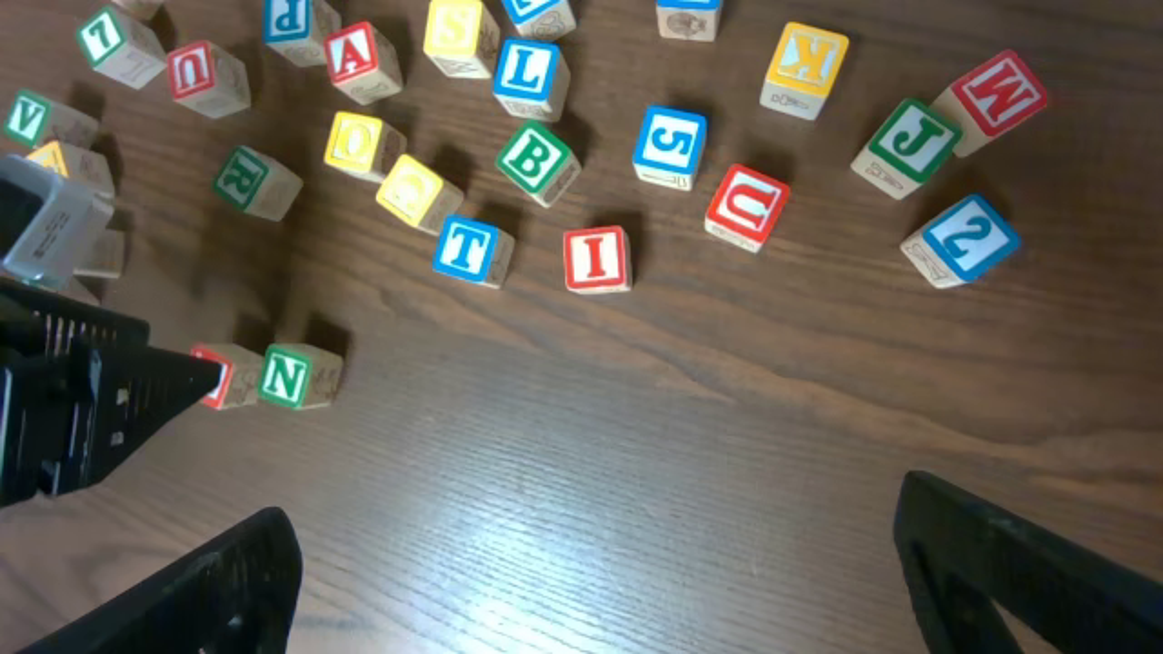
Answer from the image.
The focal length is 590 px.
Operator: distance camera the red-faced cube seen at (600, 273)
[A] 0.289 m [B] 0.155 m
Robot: A
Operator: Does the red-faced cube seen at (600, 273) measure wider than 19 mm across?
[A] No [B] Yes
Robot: B
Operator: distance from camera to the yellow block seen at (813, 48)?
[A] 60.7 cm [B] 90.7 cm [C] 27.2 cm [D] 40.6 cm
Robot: C
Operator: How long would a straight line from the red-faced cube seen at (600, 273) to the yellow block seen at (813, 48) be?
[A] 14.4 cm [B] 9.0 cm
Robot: A
